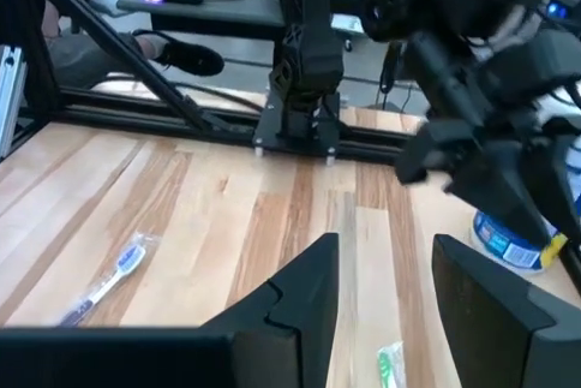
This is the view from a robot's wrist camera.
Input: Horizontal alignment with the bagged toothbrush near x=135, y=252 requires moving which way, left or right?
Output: From what I can see, left.
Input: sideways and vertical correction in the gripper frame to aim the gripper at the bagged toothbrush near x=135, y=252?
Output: Move 227 millimetres left and 147 millimetres down.
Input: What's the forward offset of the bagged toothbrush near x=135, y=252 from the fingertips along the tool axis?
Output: That'd be 243 millimetres.
